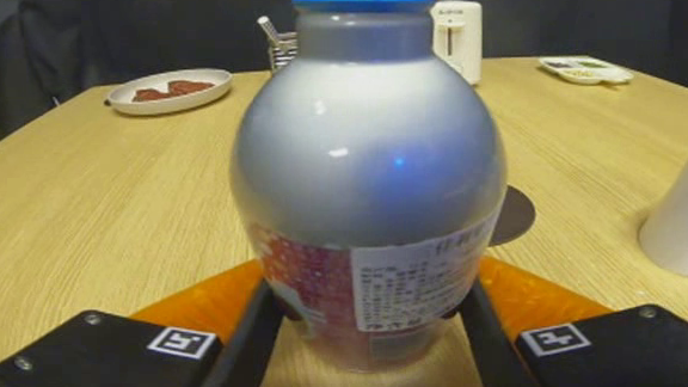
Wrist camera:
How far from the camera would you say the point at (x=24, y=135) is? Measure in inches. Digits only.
16.0

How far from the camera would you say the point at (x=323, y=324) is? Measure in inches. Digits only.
4.4

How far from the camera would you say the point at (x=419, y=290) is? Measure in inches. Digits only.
3.7

